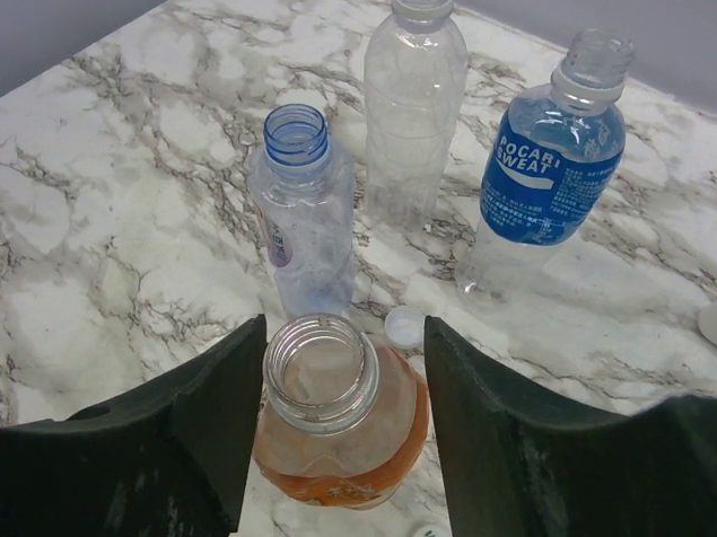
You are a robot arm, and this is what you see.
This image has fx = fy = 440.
The spot at 412,105 has a depth from the camera of 26.0 centimeters.
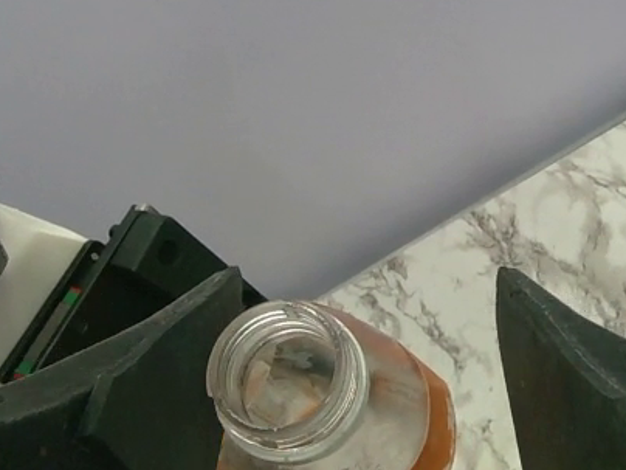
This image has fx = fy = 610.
The spot at 529,407 has a depth from the camera of 10.9 centimeters.
